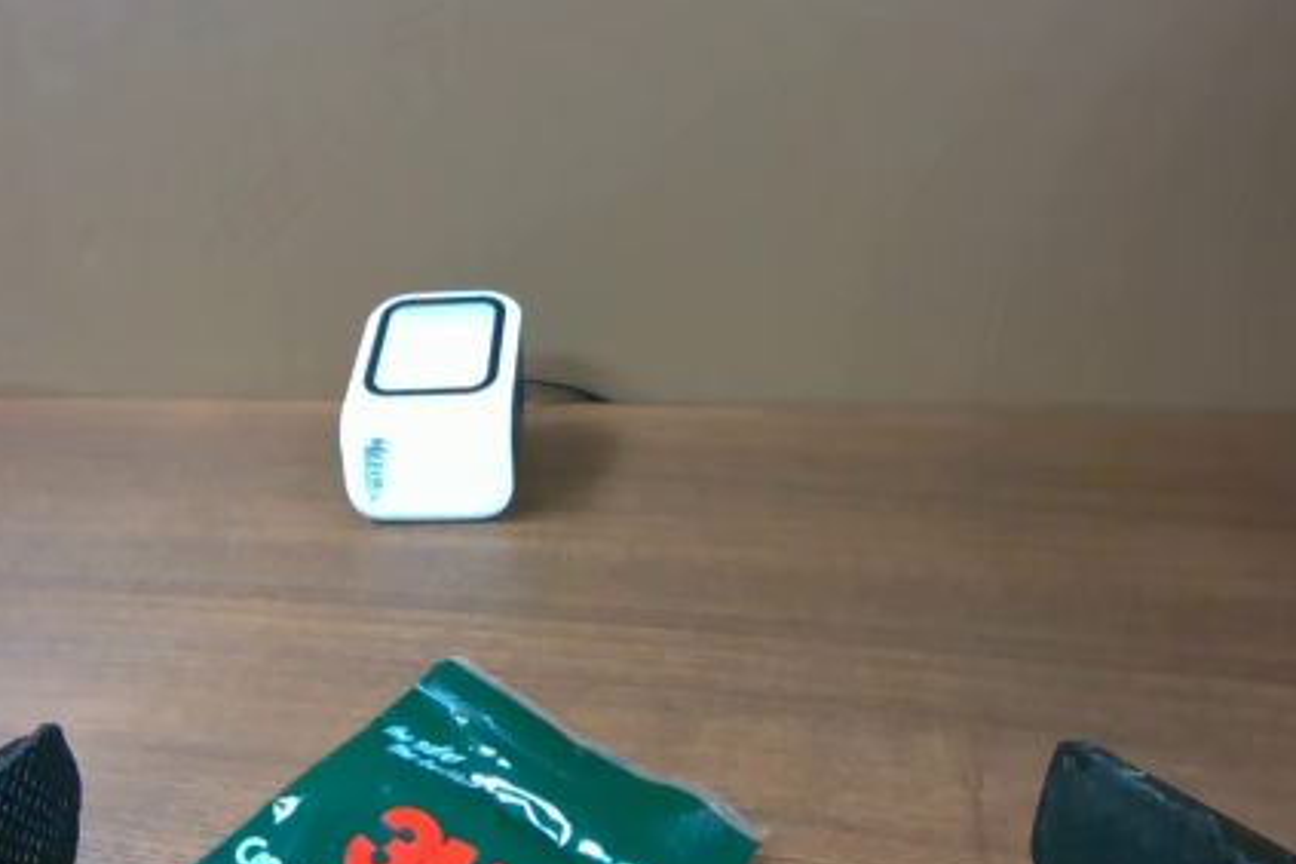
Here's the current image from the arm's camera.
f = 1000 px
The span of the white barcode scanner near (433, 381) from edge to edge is 0.09 m.
